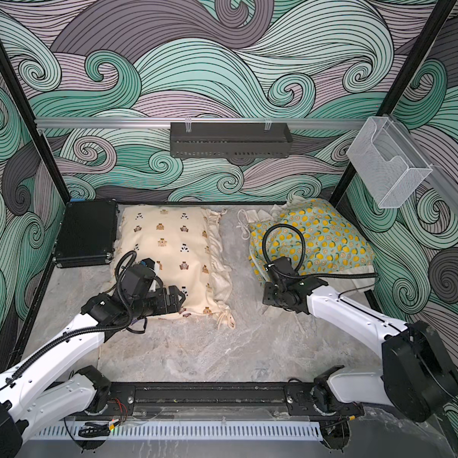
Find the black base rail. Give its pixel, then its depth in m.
(270, 402), 0.757 m
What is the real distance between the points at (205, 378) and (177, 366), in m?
0.086
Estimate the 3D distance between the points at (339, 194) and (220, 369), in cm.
89.0
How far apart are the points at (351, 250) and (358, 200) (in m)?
0.253
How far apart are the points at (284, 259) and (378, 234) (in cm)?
52.7
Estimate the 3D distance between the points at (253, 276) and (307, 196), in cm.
50.9
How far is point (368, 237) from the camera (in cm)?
104.5
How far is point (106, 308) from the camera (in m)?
0.558
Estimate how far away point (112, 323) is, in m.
0.541
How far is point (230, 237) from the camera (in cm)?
112.7
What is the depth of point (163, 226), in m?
0.984
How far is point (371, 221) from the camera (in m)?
1.036
